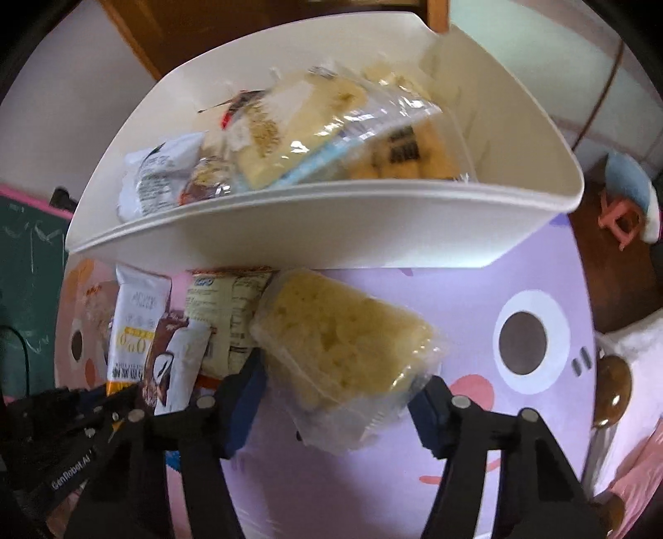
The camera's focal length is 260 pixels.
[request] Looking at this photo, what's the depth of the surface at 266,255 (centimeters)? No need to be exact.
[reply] 13
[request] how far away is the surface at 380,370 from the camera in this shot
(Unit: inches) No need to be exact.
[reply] 3
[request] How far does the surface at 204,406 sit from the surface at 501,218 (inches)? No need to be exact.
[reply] 5
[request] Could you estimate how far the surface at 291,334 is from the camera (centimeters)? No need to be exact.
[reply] 11
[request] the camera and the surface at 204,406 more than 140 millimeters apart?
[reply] No.
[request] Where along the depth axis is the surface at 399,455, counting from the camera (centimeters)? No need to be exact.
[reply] 12
